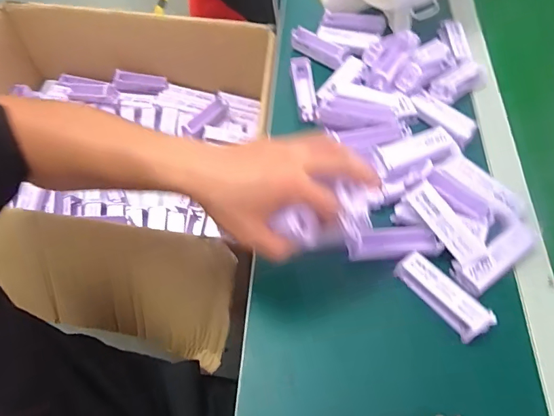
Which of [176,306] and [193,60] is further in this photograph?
[193,60]

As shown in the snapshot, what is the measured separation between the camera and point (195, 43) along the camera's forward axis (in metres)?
0.782

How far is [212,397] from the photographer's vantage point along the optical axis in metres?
0.530

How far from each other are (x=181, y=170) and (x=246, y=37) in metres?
0.482

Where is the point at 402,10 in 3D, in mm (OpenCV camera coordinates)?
(200, -316, 693)

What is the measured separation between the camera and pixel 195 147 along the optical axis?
37.2cm

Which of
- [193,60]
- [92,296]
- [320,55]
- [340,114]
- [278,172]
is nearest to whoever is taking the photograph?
[278,172]

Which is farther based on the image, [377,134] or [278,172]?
[377,134]

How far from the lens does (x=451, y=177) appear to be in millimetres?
532

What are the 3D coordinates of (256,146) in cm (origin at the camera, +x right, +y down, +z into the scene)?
(-1.9, -5.6, 38.2)

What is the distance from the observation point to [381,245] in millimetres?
501

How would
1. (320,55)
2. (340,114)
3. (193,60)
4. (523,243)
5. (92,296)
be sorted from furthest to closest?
(193,60) > (320,55) > (92,296) > (340,114) > (523,243)

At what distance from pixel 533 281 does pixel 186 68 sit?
0.674 m

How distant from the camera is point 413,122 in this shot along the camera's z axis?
61.9 centimetres

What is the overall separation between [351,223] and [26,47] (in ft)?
2.393

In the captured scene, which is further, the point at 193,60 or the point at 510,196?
the point at 193,60

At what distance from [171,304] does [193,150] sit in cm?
31.0

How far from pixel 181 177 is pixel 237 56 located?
504 millimetres

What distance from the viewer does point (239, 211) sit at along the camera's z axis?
0.361 metres

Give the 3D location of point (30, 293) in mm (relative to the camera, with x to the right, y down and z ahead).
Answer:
(-360, 126, 594)

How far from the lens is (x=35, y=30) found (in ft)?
2.459

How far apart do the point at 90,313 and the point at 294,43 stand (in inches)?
21.40

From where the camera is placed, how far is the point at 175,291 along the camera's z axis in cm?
58.8
